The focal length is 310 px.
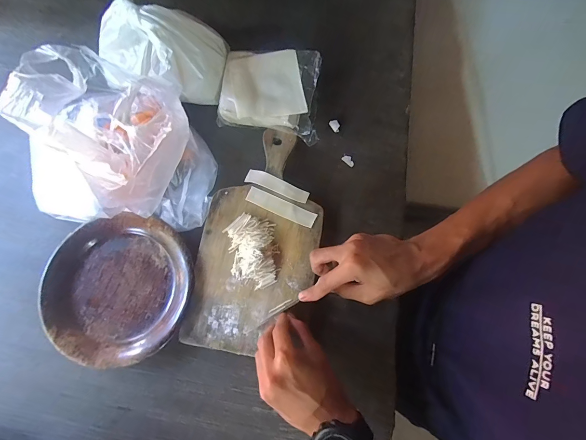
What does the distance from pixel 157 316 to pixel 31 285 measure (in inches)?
7.39

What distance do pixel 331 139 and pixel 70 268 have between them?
0.41 metres

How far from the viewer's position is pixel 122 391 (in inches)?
15.34

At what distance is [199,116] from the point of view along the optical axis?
0.47m

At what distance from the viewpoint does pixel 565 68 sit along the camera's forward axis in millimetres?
814

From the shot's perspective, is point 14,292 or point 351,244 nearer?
point 351,244

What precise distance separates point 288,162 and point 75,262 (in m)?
0.32

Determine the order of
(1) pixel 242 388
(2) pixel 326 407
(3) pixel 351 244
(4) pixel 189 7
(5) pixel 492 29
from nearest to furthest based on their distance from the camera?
(2) pixel 326 407 < (3) pixel 351 244 < (1) pixel 242 388 < (4) pixel 189 7 < (5) pixel 492 29

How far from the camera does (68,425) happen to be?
0.38 m

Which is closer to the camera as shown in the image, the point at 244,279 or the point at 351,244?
the point at 351,244

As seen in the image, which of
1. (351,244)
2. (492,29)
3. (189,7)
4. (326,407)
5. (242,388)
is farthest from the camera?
(492,29)

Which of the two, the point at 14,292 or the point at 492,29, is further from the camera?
the point at 492,29

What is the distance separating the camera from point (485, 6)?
711 mm

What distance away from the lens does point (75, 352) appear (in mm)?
375

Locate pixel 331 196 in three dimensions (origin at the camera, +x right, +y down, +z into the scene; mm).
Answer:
(56, -34, 447)

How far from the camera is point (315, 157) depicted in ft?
1.50

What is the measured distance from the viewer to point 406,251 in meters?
0.35

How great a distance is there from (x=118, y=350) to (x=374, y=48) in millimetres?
576

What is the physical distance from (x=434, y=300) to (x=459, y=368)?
9.4 centimetres

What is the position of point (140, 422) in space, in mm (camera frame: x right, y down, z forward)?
(-188, 250, 380)

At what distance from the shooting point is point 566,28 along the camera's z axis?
738 mm

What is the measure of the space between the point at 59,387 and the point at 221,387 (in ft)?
0.68

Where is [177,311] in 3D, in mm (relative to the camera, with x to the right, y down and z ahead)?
(-146, 116, 389)
